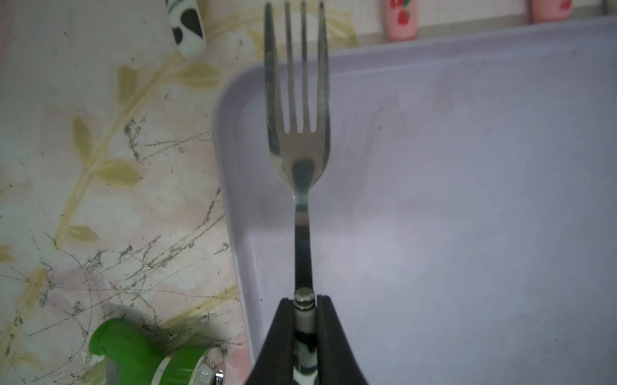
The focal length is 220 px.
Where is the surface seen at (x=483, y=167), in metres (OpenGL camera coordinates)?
(0.111, 0.012, -0.134)

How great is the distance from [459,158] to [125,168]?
21.1 cm

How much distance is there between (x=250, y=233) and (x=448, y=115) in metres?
0.139

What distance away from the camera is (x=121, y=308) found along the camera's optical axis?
0.523ft

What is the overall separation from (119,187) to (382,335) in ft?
0.676

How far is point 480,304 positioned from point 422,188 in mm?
92

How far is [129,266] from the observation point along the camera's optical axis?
15.3cm

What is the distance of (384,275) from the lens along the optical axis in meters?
0.149

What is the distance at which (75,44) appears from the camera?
0.126 metres

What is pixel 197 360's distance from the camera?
5.58 inches

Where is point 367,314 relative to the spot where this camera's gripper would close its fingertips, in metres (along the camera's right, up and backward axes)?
(0.044, -0.035, -0.060)

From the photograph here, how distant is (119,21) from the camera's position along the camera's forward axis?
0.404ft

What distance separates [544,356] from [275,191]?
0.746 feet

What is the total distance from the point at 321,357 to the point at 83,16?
0.657 feet

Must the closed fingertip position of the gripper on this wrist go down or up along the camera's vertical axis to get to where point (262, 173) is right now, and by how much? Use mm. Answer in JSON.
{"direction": "up", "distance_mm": 59}

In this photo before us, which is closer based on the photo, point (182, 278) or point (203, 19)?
point (203, 19)

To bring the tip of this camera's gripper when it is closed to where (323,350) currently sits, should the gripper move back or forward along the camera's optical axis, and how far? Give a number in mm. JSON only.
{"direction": "back", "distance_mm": 28}

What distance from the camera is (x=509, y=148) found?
13.2cm

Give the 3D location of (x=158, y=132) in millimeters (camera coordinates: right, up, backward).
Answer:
(-91, 32, -135)

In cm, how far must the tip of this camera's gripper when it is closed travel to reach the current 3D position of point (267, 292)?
6.5

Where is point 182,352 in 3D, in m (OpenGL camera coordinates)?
(-0.085, -0.107, -0.149)

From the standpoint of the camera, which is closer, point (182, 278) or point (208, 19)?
point (208, 19)

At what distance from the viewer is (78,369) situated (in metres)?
0.170

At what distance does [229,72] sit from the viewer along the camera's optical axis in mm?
127
